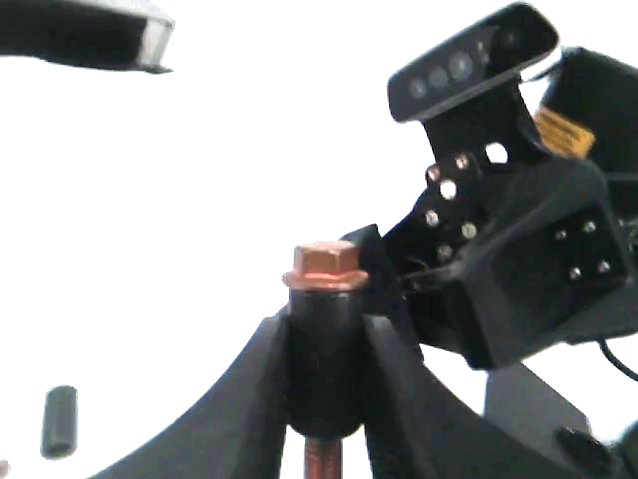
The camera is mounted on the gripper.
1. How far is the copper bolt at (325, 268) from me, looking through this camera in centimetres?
approximately 10.8 centimeters
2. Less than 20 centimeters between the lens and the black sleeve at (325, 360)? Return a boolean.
true
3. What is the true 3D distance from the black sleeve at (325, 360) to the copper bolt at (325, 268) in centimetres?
approximately 1.9 centimeters
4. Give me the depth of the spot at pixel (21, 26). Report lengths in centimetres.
approximately 56.8 centimeters
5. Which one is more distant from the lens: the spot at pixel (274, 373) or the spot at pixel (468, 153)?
the spot at pixel (468, 153)
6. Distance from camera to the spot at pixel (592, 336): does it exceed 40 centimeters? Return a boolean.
false
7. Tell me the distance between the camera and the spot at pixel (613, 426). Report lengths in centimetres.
approximately 64.0 centimeters
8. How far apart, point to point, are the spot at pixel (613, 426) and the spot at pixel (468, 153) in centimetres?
approximately 62.6 centimeters
